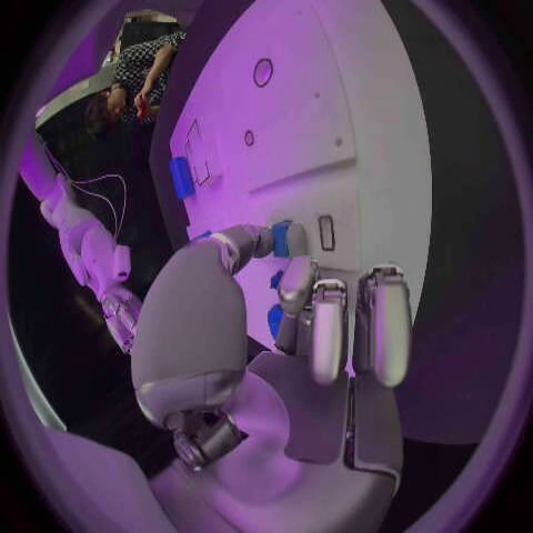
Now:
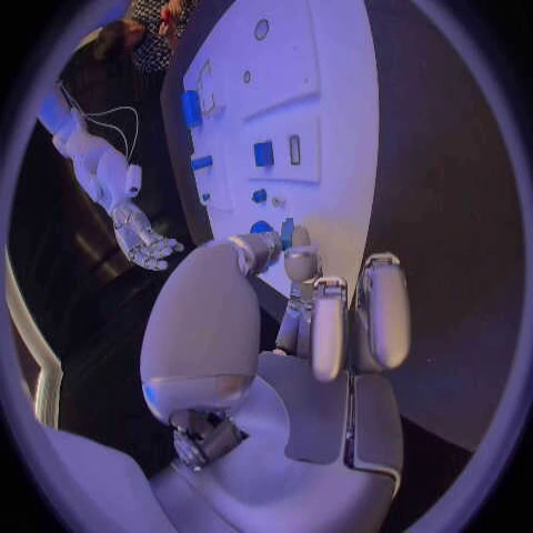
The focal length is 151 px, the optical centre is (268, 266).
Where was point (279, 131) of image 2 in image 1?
[302, 208]
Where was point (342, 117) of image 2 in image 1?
[388, 188]
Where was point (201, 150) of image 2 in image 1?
[198, 228]
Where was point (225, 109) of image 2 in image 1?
[224, 179]
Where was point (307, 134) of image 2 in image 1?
[342, 214]
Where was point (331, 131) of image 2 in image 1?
[375, 207]
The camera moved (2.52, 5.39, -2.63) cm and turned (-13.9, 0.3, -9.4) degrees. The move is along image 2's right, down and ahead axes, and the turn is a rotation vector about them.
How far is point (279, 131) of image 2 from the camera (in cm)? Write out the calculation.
Same point in image 1: (302, 208)
Lens distortion: too large to triangulate
Depth by eye ≈ 13.6 cm
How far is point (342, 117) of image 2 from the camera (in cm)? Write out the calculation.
Same point in image 1: (388, 188)
Lens distortion: too large to triangulate
Depth by eye ≈ 9.2 cm
